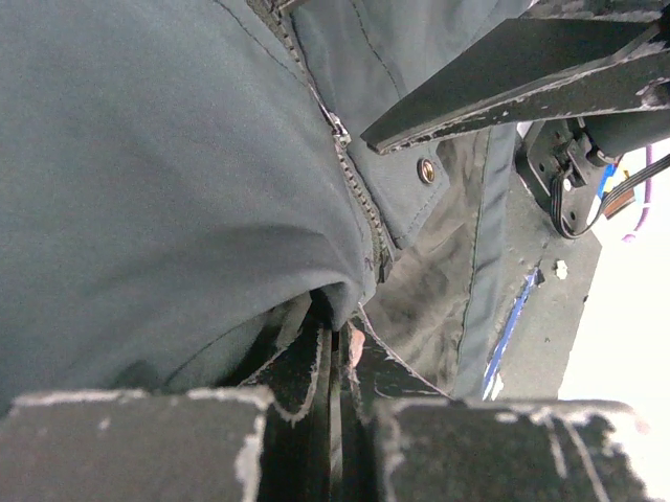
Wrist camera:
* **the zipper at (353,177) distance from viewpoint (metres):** 0.170
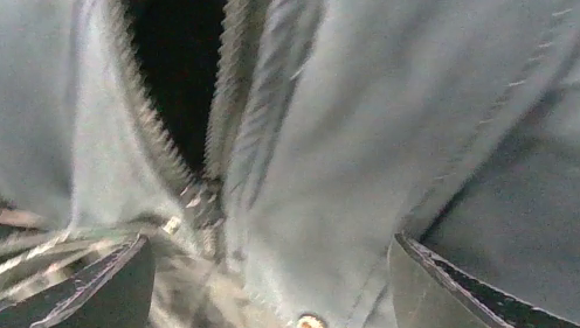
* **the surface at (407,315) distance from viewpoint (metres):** 0.130
